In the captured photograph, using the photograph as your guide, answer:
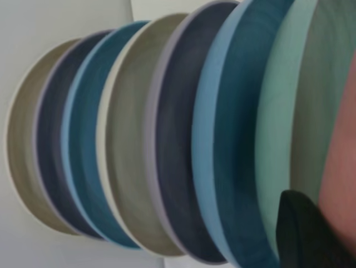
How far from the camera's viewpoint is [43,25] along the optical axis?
0.369 metres

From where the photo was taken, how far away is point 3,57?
344 millimetres

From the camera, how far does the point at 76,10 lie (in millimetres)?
397

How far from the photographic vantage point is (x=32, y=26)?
1.186ft

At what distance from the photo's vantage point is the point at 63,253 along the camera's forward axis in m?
0.367

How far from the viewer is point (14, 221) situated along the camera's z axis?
1.117 ft
